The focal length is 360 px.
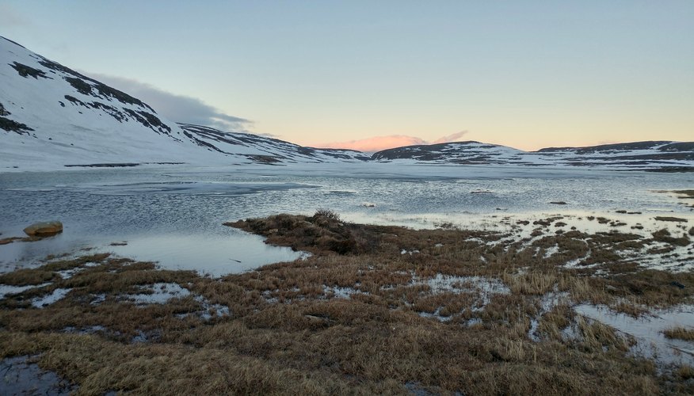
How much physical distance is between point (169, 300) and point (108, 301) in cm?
203

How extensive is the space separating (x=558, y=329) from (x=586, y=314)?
1.97 m

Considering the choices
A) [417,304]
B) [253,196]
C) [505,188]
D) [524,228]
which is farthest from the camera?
[505,188]

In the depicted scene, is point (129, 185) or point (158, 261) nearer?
point (158, 261)

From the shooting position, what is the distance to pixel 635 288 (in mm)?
14047

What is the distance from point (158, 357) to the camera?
7789mm

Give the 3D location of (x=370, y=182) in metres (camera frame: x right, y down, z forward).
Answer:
(4.91, -3.25, 75.19)

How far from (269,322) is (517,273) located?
11575 mm

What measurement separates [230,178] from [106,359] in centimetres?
7366

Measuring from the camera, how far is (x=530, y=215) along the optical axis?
1345 inches

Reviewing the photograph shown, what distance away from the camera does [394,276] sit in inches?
631

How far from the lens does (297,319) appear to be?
10.9m

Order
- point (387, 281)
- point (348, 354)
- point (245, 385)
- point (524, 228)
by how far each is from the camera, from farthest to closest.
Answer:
1. point (524, 228)
2. point (387, 281)
3. point (348, 354)
4. point (245, 385)

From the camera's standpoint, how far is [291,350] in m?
8.80

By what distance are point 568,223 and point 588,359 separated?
81.7ft

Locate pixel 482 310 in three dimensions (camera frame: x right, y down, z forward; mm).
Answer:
(4595, 3791, 12102)

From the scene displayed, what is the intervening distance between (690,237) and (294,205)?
33.0 m

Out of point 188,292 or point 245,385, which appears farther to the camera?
point 188,292

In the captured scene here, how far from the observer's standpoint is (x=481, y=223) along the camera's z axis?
30.0 metres

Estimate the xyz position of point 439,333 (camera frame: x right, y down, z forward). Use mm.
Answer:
(2543, 3722, 9859)

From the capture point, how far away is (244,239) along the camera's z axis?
78.3ft

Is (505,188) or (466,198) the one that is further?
(505,188)

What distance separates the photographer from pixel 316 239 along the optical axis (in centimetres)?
2348
